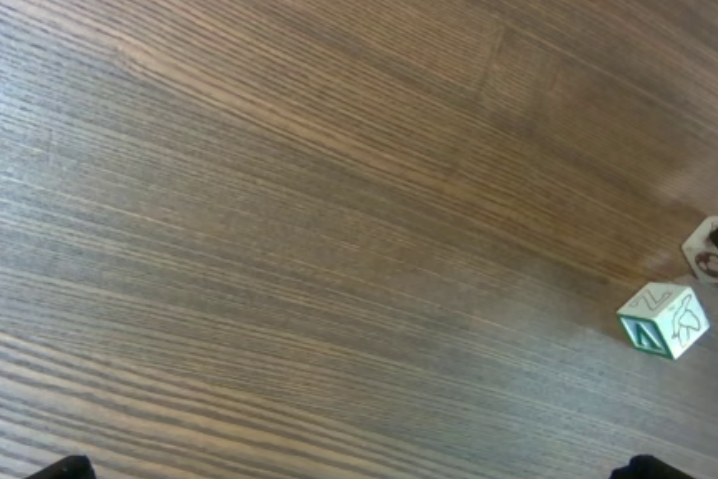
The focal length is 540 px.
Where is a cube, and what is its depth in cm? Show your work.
Pixel: (663, 316)
Endpoints: (636, 345), (692, 293)
Span in pixels = √((692 − 636)² + (345 − 293)²) = 76 px
True span ≈ 4.2 cm
Distance = focal length × true span / span in pixels = 540 × 4.2 / 76 = 29.8 cm
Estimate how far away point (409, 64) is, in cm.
26.6
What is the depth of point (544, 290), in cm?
30.1
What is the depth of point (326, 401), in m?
0.269
